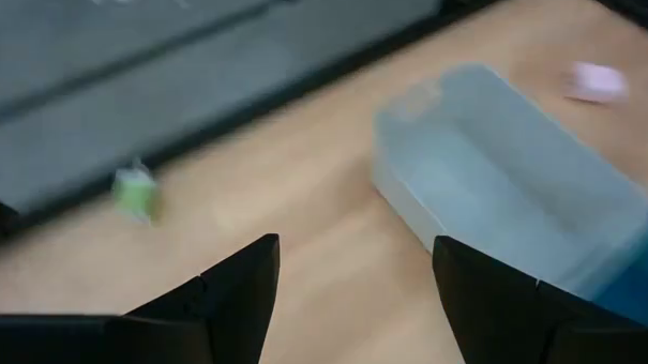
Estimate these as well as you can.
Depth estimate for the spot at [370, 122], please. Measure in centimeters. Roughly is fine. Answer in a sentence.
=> The range from the camera to the spot at [370, 122] is 39 cm.
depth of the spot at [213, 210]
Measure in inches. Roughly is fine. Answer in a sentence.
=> Along the camera's viewing axis, the spot at [213, 210] is 13 in out.
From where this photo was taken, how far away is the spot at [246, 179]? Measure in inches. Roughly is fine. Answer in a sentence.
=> From where the picture was taken, the spot at [246, 179] is about 14 in away.
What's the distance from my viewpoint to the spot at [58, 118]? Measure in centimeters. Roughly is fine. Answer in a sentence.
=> The spot at [58, 118] is at a depth of 131 cm.
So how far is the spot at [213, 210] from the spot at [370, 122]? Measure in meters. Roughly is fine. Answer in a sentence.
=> Going straight from the spot at [213, 210] to the spot at [370, 122] covers 0.19 m.
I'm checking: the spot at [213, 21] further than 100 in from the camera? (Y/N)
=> N
